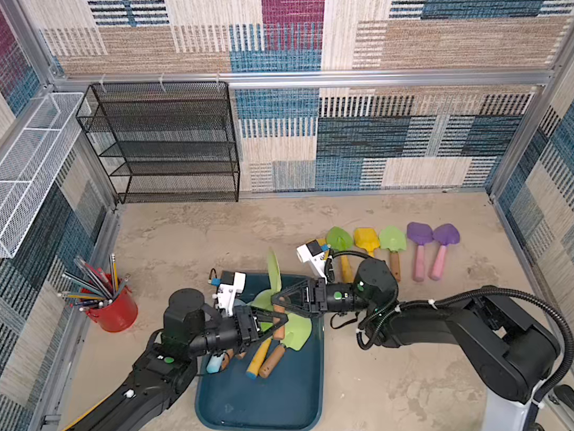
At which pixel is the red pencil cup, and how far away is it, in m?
(125, 305), 0.981 m
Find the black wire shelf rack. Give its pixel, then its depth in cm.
(152, 140), 111.0 cm
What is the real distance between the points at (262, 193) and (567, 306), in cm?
86.7
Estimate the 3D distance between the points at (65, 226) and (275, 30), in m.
0.705
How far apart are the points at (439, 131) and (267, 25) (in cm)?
55.2
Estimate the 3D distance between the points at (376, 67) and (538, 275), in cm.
69.6
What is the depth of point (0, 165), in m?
0.749
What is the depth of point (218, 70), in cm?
95.6
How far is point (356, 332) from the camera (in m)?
0.743
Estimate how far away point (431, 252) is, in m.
1.088
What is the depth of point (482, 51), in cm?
92.9
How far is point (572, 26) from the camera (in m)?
0.878
